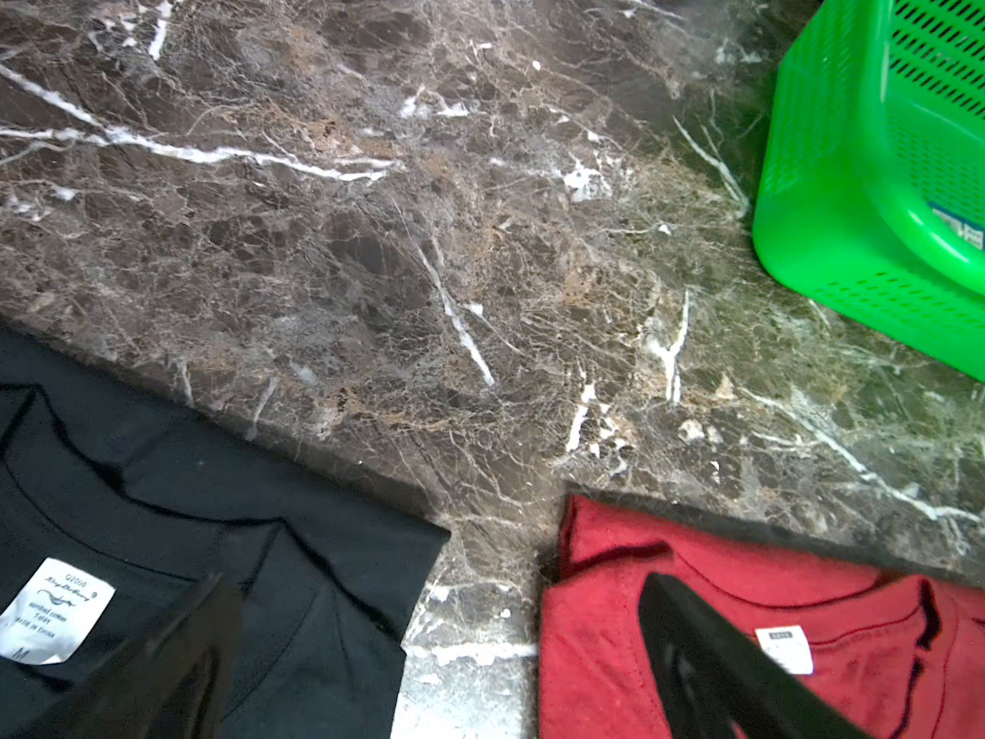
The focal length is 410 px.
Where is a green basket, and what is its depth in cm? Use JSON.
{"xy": [897, 226], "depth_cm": 18.3}
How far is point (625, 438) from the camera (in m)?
0.236
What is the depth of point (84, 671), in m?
0.159
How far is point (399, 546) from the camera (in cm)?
18.9
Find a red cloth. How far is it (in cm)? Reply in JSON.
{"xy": [889, 627], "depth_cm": 21.9}
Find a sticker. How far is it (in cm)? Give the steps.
Position in the image: (52, 614)
Edge pixels: (19, 592), (81, 642)
Apparent span = √((81 - 19)² + (642 - 592)²) = 80 px
Physical span ≈ 3.1 cm
Distance from the camera = focal length × physical span / apparent span = 410 × 3.1 / 80 = 15.9 cm
